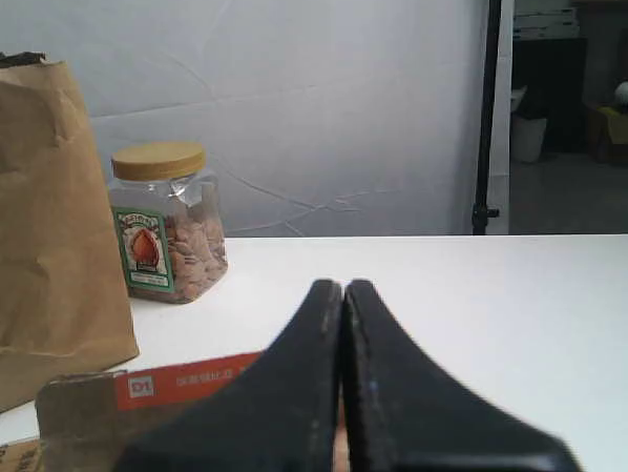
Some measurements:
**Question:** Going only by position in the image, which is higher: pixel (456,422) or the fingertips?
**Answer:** the fingertips

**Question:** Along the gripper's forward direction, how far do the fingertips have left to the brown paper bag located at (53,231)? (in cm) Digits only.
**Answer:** 25.0

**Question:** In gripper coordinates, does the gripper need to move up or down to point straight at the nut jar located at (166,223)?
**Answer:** down

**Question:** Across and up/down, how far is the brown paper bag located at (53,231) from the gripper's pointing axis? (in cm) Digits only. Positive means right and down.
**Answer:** (-20.4, 8.2)

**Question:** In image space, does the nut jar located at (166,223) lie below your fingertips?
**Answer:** no

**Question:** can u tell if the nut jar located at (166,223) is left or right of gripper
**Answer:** left

